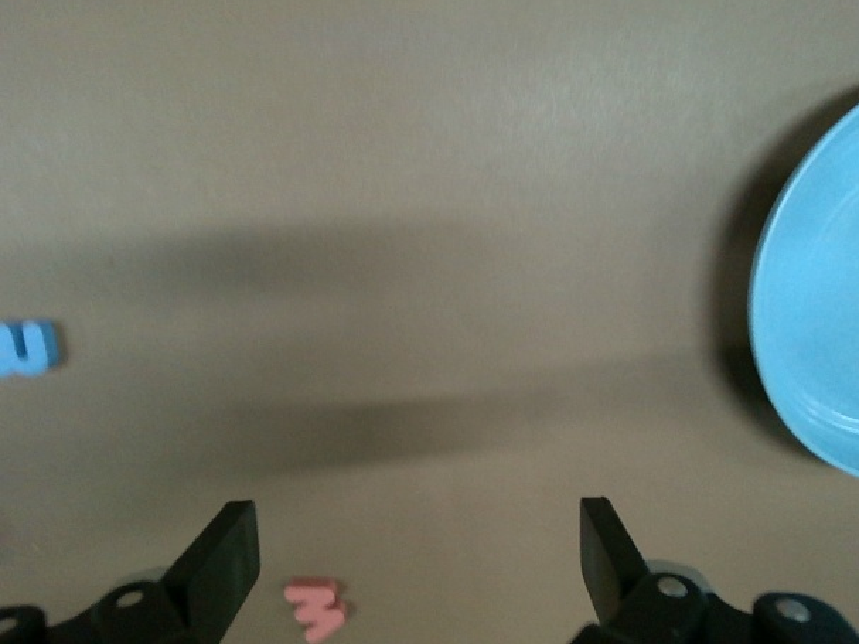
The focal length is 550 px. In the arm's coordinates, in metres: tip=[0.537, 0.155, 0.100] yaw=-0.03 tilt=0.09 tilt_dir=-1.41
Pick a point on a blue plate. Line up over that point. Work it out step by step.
Blue plate: at (828, 286)
Where the gripper would land: (427, 386)
Offset right in the image: about 0.190 m
Offset up in the image: about 0.047 m
Image right, in the arm's axes = (cos(yaw), sin(yaw)) = (cos(-0.03), sin(-0.03)) = (1.000, -0.030)
Image up, in the arm's axes = (-sin(yaw), cos(yaw)) = (0.030, 1.000)
Move = offset right * image right + offset up * image up = 0.190 * (1.000, -0.030) + 0.047 * (0.030, 1.000) = (0.191, 0.041) m
Goal = tip + move = (0.537, 0.155) + (0.191, 0.041) = (0.728, 0.196) m
Length of the move = sqrt(0.191^2 + 0.041^2) = 0.195 m
Lined up to begin with (within 0.02 m)? 0.195 >= 0.02, so no
